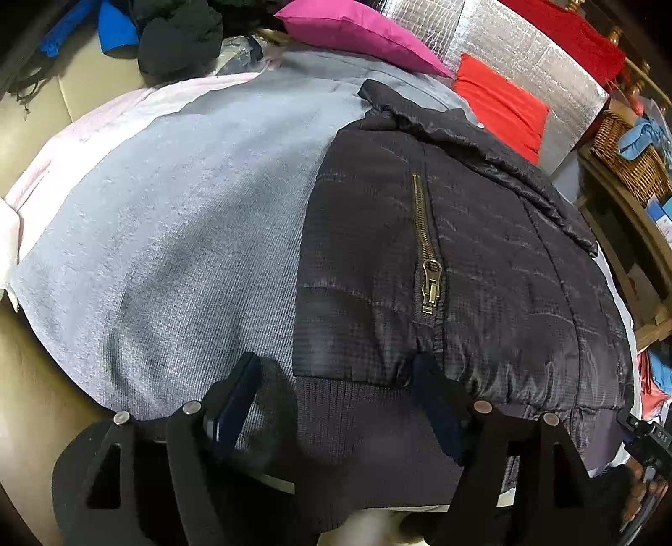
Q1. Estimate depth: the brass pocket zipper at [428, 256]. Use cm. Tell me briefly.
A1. 14.7 centimeters, roughly.

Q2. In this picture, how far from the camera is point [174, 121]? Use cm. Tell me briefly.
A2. Approximately 20.6 centimeters.

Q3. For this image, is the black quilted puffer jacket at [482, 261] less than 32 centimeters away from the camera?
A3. Yes

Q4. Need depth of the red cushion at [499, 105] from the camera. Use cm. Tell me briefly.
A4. Roughly 57.9 centimeters from the viewpoint.

